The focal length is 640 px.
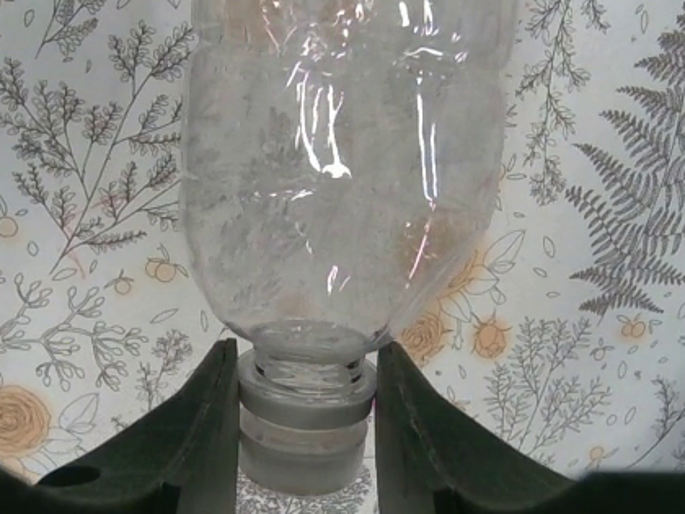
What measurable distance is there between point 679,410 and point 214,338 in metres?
0.267

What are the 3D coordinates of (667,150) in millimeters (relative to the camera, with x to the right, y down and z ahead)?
(157, -51, 314)

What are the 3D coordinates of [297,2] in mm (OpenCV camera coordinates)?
(-7, -42, 105)

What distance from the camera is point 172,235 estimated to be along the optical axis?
0.927 feet

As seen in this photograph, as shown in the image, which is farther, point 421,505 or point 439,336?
point 439,336

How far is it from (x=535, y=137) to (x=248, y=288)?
218mm

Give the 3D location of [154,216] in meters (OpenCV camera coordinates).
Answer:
(-0.083, -0.018, 0.278)

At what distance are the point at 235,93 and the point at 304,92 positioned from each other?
12mm

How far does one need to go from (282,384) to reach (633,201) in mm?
253

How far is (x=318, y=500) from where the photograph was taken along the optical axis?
34.4cm

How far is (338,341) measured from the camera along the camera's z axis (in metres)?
0.123

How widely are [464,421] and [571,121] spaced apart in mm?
240

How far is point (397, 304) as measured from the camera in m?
0.121

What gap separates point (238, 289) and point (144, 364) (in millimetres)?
201

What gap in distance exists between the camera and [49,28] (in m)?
0.247

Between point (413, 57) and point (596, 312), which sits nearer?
point (413, 57)

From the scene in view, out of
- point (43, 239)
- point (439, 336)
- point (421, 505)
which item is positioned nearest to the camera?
point (421, 505)

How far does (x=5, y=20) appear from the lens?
24.3 centimetres

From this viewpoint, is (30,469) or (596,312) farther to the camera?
(596,312)

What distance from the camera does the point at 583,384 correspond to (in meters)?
0.351

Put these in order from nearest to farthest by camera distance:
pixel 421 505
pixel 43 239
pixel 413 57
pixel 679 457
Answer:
1. pixel 421 505
2. pixel 413 57
3. pixel 43 239
4. pixel 679 457

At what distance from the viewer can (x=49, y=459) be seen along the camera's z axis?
307 millimetres

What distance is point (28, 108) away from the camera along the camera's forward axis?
25.5 centimetres
